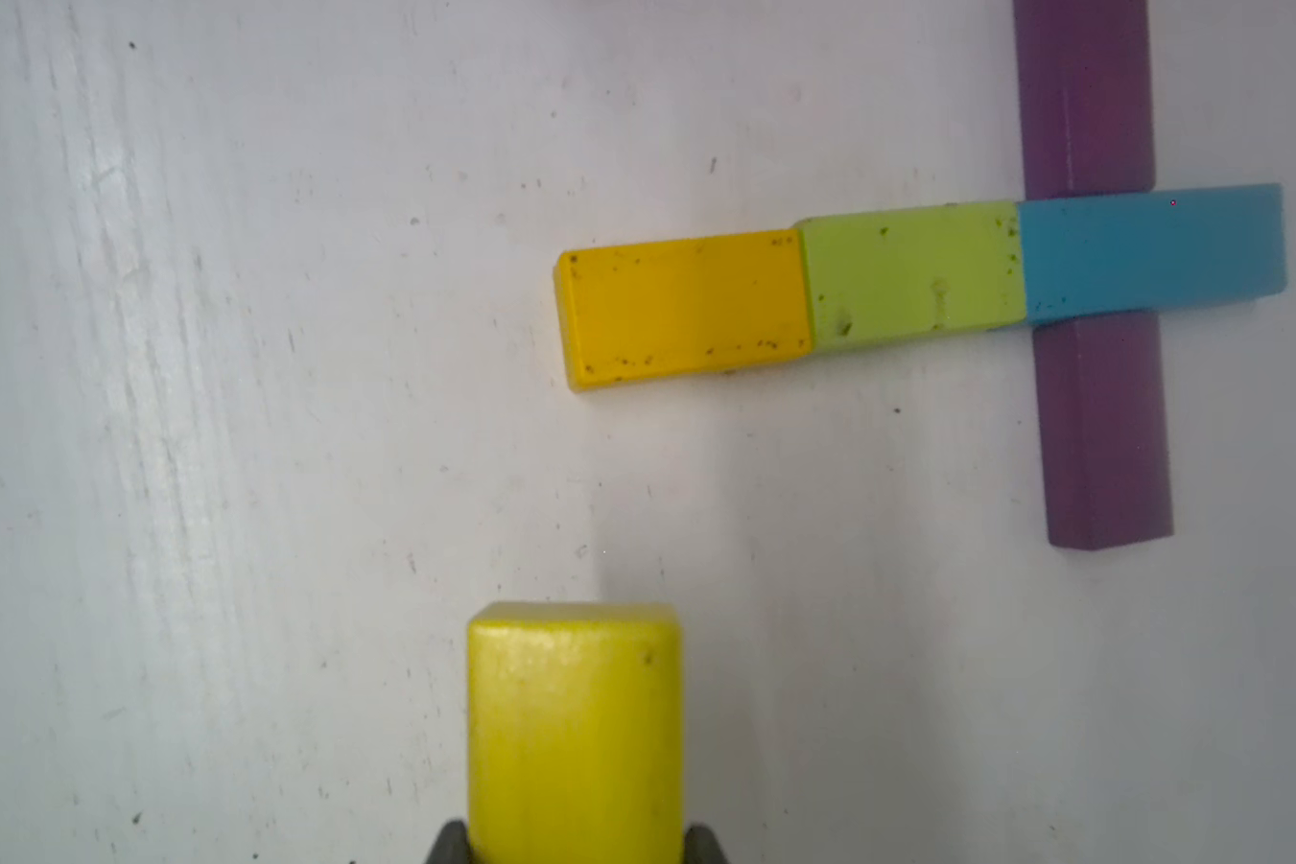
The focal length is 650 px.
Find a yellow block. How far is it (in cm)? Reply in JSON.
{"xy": [577, 670], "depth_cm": 8.3}
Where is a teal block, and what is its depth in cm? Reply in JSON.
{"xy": [1171, 246], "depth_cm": 18.2}
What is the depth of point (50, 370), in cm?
14.1
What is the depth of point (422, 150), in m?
0.15
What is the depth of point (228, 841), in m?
0.15
